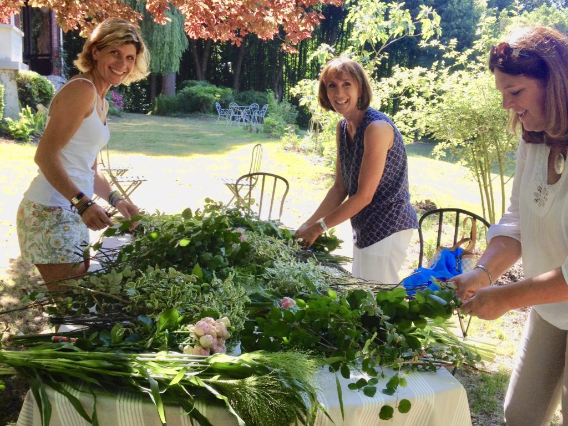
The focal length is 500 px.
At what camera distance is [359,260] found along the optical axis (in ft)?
8.79

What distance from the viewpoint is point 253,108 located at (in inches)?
832

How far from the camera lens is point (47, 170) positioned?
2102 mm

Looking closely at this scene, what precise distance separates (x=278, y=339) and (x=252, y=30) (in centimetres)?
391

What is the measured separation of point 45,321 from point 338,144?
2710 mm

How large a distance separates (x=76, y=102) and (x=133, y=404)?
4.81 feet

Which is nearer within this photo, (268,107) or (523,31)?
(523,31)

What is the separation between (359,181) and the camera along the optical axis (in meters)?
2.47

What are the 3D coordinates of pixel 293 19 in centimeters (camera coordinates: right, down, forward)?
(8, -178, 466)

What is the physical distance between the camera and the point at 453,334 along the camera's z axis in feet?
4.71

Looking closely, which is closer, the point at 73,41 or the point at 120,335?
the point at 120,335

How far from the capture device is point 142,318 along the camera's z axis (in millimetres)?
1302

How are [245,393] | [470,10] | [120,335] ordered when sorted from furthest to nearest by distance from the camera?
1. [470,10]
2. [120,335]
3. [245,393]

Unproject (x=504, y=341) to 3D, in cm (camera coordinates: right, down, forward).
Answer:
(180, 105, 412)

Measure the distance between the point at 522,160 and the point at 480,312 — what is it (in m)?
0.64

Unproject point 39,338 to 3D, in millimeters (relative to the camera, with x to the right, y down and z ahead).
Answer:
(-622, 317, 1281)

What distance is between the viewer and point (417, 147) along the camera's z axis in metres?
19.3

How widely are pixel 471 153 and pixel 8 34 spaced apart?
418 inches

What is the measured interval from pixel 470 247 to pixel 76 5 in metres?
3.98

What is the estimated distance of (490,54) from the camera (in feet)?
5.23

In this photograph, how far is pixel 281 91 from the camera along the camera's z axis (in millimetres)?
25375

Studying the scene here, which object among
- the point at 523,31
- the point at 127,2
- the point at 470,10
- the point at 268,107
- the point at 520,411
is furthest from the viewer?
the point at 470,10

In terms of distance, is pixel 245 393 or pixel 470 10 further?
pixel 470 10
